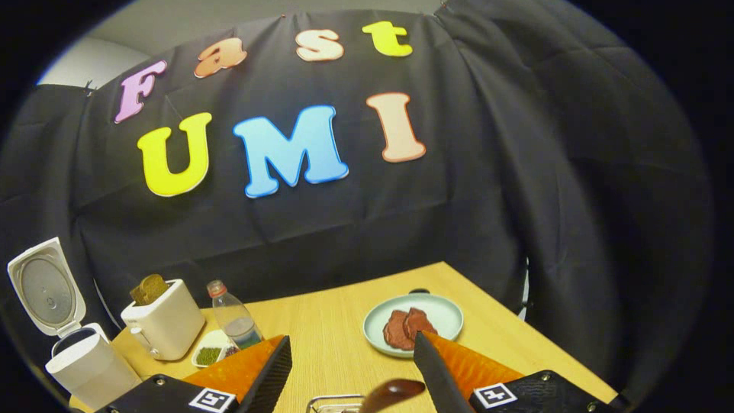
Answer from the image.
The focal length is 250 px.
Input: Which of the two, the tabletop near 333,330 or pixel 484,110, is further from the camera?
Output: pixel 484,110
Input: Compute the depth of pixel 345,107 in camera coordinates. (Unit: metres) Roughly is fine. Leave out the unit.
Output: 0.78
Input: Determine whether pixel 329,313 is positioned at a distance of less than 1 m from the camera.
Output: yes
